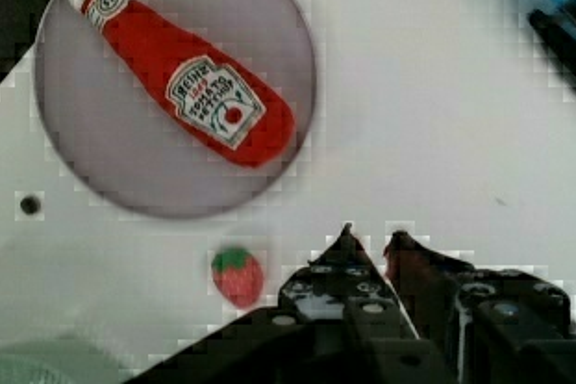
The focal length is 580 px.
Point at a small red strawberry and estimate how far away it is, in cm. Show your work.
Pixel: (237, 277)
Edge pixels: (217, 255), (258, 295)
Size in the image = sqrt((258 - 217)^2 + (295 - 255)^2) = 57 px
Physical size ≈ 4.9 cm
Depth = focal length * physical size / size in the image = 580 * 4.9 / 57 = 49.9 cm
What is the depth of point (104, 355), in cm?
47.7
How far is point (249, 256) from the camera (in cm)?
48.9
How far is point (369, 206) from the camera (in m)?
0.499
